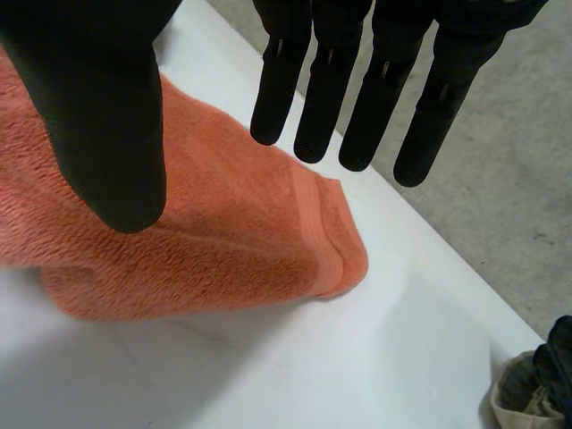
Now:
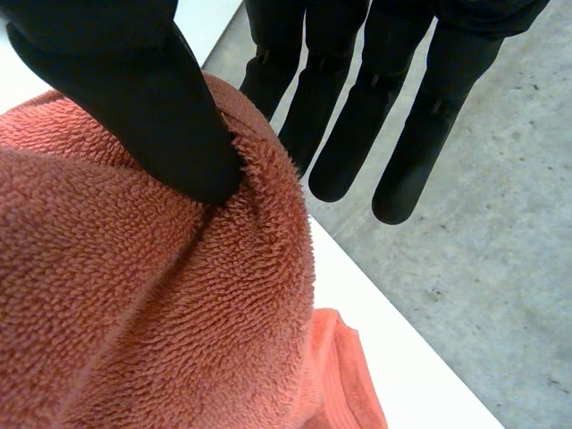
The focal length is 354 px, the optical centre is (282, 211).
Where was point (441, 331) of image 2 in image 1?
[429, 196]
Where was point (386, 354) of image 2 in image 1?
[370, 212]
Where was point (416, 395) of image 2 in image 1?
[400, 246]
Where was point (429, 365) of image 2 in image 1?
[415, 227]
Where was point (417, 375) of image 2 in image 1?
[402, 233]
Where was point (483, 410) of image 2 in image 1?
[468, 268]
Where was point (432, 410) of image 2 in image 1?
[415, 260]
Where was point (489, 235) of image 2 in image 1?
[486, 86]
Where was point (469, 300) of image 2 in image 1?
[460, 161]
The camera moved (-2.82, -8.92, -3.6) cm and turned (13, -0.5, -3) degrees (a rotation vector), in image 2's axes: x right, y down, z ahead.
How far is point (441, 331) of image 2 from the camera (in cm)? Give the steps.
In image 1: (429, 196)
Lens distortion: small
Corrected for the turn = (429, 196) rotated by (-13, 0.5, 3) degrees = (434, 285)
Parallax in y = 285 − 331 = -46 px
Pixels from centre = 285 − 211 = 74 px
Depth = (focal length × move down − pixels from centre × move ahead) ÷ parallax = (354 × (-8.92) − 74 × (-3.6)) ÷ (-46) = (-3157.68 − (-266.4)) ÷ (-46) = -2891.28 ÷ (-46) = 62.9 cm
